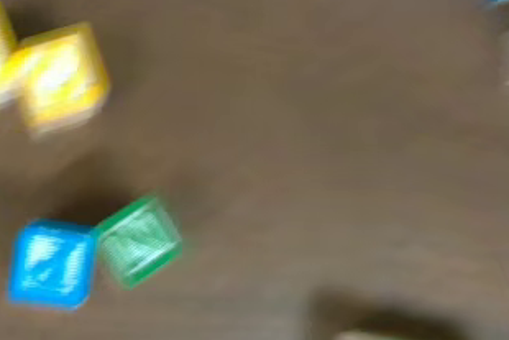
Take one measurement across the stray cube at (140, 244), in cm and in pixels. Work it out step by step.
Actual size ≈ 3.0 cm
Edge pixels: (119, 213), (157, 270)
Size in pixels = √((157 - 119)² + (270 - 213)²) = 69 px
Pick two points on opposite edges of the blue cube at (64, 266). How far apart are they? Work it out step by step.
Actual size ≈ 3.3 cm
Edge pixels: (14, 259), (93, 270)
Size in pixels = √((93 - 14)² + (270 - 259)²) = 80 px
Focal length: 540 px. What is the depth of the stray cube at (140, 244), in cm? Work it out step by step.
Depth = focal length × actual size / size in pixels = 540 × 3.0 / 69 = 23.5 cm
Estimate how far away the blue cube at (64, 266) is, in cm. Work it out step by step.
Depth = focal length × actual size / size in pixels = 540 × 3.3 / 80 = 22.3 cm
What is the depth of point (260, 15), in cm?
27.9
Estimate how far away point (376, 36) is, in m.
0.292
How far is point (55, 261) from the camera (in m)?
0.223
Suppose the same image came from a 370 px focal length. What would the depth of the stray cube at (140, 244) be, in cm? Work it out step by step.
Depth = focal length × actual size / size in pixels = 370 × 3.0 / 69 = 16.1 cm
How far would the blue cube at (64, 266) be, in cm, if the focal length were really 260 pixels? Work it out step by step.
Depth = focal length × actual size / size in pixels = 260 × 3.3 / 80 = 10.7 cm
